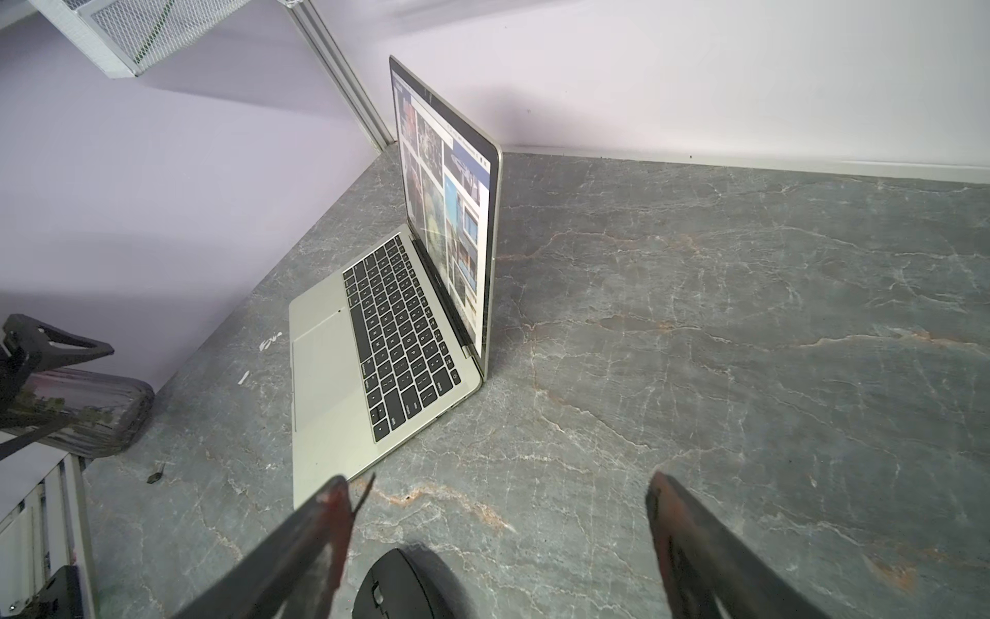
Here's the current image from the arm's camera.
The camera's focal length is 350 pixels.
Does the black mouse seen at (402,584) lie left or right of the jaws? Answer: In this image, the black mouse seen at (402,584) sits on the gripper's left.
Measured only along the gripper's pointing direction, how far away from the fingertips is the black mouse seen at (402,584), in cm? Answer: Along the gripper's pointing direction, the black mouse seen at (402,584) lies ahead of the fingertips by 7.6cm.
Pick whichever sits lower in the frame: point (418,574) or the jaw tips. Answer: Point (418,574) is lower in the frame.
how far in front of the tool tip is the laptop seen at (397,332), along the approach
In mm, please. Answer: The along-axis distance from the fingertips to the laptop seen at (397,332) works out to 296mm.
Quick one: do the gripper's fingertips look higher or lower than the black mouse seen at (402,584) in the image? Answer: In the image, the gripper's fingertips appear higher than the black mouse seen at (402,584).
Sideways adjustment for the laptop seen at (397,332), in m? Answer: Lining my fingers up with the laptop seen at (397,332) takes a sideways move of 0.124m left.
